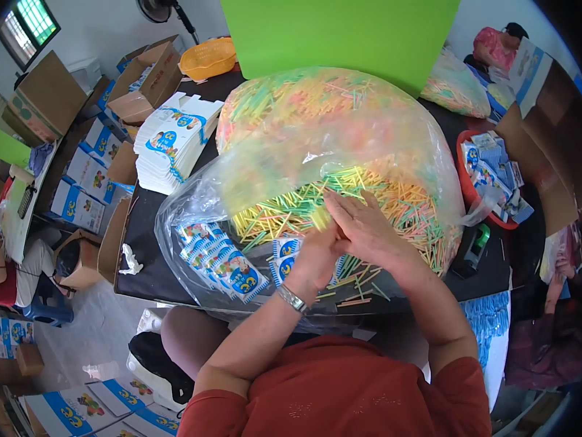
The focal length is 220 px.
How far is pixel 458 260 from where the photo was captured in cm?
40.2

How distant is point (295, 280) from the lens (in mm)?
320

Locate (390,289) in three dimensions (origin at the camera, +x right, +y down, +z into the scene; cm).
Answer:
(20.9, 14.5, 41.7)

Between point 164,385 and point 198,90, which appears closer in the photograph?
point 164,385

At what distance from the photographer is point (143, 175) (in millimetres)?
507

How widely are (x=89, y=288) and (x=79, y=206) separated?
1.758ft

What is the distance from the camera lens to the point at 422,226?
43.4cm

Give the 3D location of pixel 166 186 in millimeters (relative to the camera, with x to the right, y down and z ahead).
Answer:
(-316, -83, 501)

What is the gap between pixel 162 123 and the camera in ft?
1.808

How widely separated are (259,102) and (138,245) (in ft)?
1.464

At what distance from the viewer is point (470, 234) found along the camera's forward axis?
396mm

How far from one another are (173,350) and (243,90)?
1.915 ft

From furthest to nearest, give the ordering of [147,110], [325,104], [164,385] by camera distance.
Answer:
[147,110] → [164,385] → [325,104]

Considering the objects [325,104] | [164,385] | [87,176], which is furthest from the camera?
[87,176]

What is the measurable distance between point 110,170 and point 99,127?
57.6 cm

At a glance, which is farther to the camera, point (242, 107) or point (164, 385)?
point (164, 385)

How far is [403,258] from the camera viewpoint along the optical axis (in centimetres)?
28.7

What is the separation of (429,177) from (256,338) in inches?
18.10

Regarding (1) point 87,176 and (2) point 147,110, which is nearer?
(2) point 147,110

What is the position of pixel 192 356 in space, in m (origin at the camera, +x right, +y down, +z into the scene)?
(-0.183, 0.261, 0.334)

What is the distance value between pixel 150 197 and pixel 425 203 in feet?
2.252

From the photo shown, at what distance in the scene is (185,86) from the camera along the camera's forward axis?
2.231 feet

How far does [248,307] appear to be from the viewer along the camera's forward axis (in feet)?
1.357
